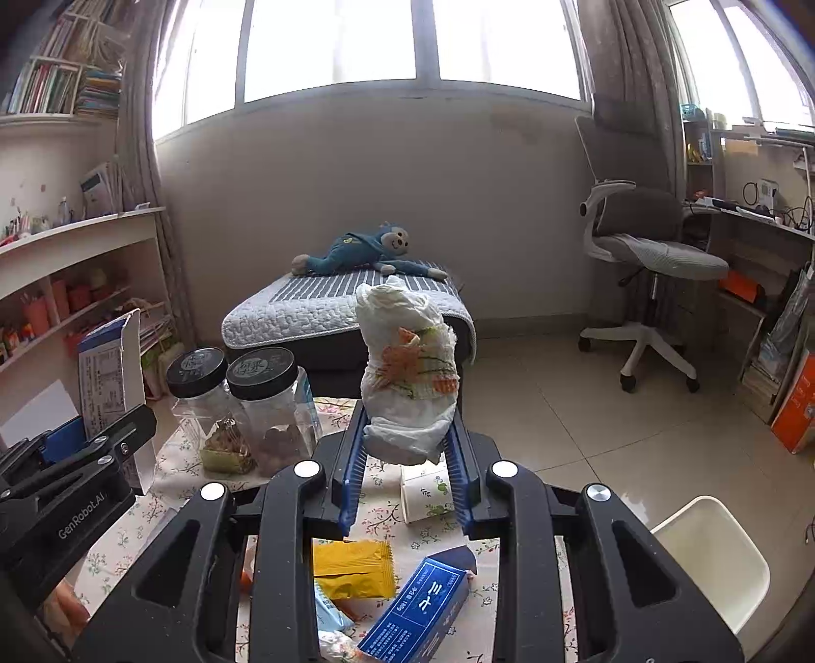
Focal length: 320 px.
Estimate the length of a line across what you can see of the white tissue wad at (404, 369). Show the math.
Real size ≈ 3.2 cm
Endpoints: (364, 372), (454, 367)
Apparent size = √((454 - 364)² + (372 - 367)²) = 90 px
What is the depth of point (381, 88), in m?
0.935
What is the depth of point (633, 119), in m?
0.876
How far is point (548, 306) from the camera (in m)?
1.330
